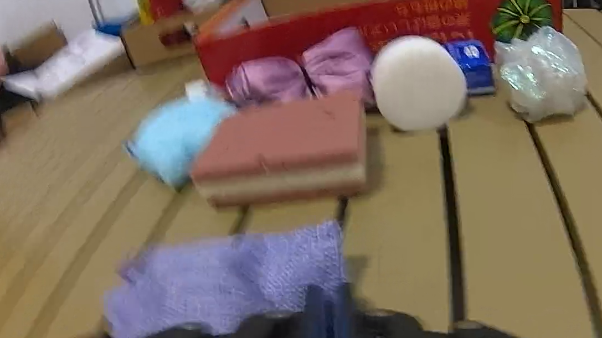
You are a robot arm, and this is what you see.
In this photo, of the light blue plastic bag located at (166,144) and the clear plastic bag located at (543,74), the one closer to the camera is the clear plastic bag.
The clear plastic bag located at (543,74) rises 51 millimeters from the table.
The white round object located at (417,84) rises 54 millimeters from the table.
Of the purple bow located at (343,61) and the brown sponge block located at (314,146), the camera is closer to the brown sponge block.
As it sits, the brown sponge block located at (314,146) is 34 millimeters tall.
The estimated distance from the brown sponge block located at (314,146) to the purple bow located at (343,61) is 108 millimeters.
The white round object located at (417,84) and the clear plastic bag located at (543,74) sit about 83 millimeters from each other.
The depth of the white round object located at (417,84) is 255 millimeters.
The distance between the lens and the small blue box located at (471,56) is 286 millimeters.
